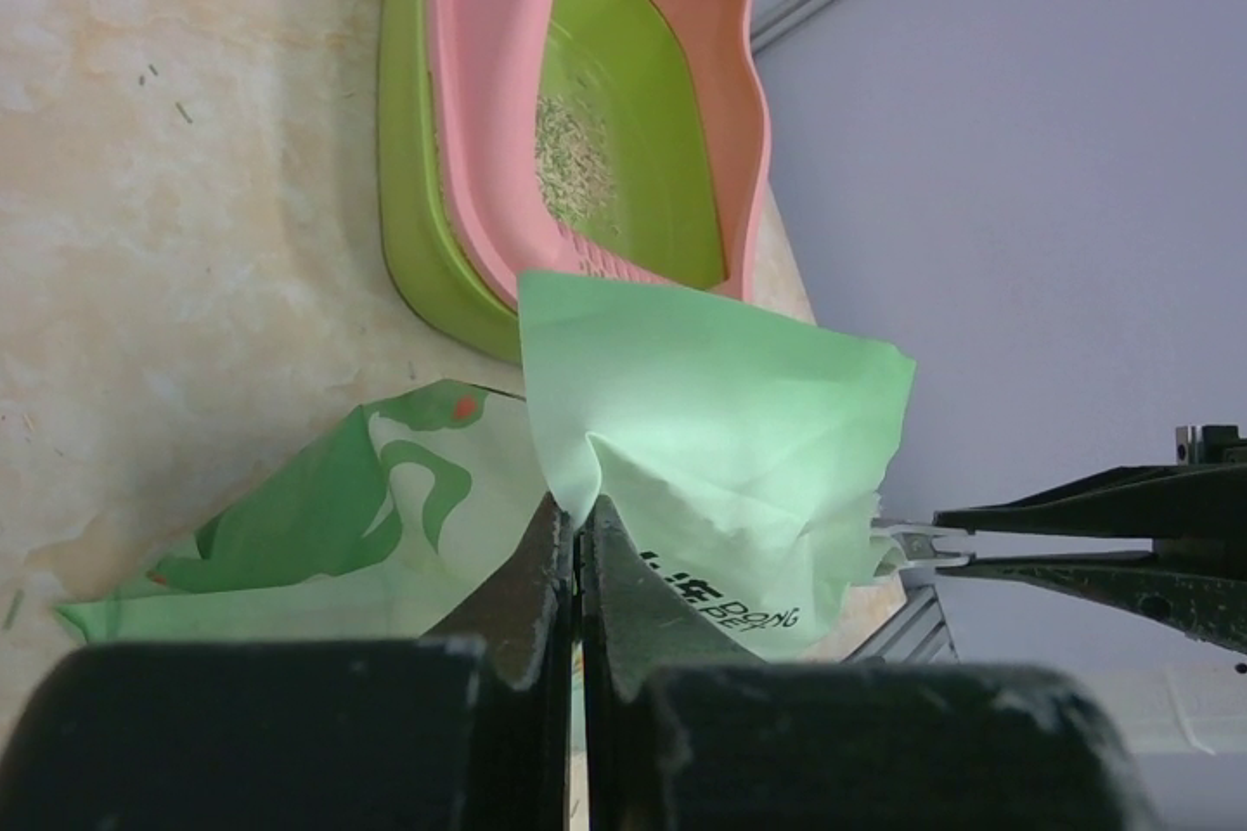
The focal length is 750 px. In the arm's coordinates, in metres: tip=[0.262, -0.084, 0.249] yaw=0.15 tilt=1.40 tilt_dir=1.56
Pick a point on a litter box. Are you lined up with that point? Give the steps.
Litter box: pixel (428, 264)
Where the gripper would land, going straight down: (186, 654)
Offset right in the picture ≈ 0.059 m
Offset up in the picture ≈ 0.201 m
Picture right, in the arm's axes = (cos(yaw), sin(yaw)) = (cos(0.15), sin(0.15)) = (0.989, 0.149)
Picture up, in the arm's axes = (-sin(yaw), cos(yaw)) = (-0.149, 0.989)
Move = offset right × picture right + offset up × picture up = 0.059 × (0.989, 0.149) + 0.201 × (-0.149, 0.989) = (0.028, 0.208) m
Goal = tip + move = (0.262, -0.084) + (0.028, 0.208) = (0.290, 0.124) m
Length of the move = √(0.028² + 0.208²) = 0.210 m
Lined up (within 0.02 m)? 0.210 ≥ 0.02, so no
